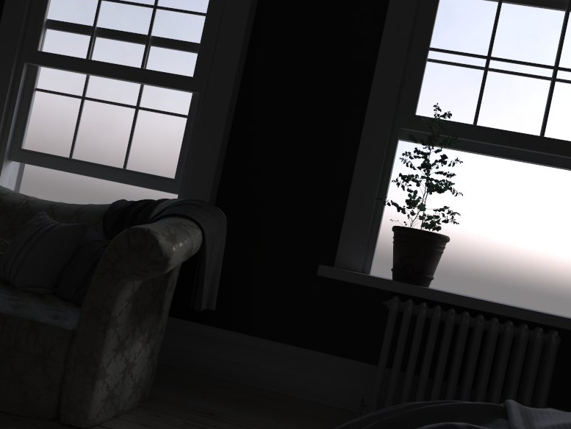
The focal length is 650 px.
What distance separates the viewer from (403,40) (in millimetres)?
4307

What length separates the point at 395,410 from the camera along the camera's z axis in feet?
5.73

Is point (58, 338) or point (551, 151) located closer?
point (58, 338)

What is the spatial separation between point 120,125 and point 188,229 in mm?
1948

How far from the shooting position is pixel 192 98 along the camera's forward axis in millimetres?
4662

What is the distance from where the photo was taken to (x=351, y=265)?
4.25 meters

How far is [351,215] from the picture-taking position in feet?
14.0

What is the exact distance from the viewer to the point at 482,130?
4.18 metres

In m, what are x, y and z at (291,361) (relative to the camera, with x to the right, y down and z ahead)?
(0.04, 1.00, 4.39)

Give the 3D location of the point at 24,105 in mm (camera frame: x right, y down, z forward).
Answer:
(-1916, -796, 4921)

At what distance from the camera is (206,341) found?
178 inches

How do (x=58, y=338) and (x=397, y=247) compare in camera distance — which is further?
(x=397, y=247)

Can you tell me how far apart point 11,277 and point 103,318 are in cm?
102

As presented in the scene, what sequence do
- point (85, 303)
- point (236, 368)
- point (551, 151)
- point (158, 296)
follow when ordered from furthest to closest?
point (236, 368) > point (551, 151) > point (158, 296) > point (85, 303)

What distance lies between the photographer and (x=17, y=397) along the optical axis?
295 cm

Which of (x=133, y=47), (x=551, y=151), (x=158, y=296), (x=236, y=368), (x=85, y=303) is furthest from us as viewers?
(x=133, y=47)

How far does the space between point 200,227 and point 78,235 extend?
891mm

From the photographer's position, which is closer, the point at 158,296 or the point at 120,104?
the point at 158,296

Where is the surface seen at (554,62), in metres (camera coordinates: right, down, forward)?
(1.72, -0.97, 4.15)

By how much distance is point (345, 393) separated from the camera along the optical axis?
4.28 m

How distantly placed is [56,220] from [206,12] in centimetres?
177

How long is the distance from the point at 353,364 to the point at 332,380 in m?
0.18

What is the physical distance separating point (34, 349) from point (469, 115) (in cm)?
293
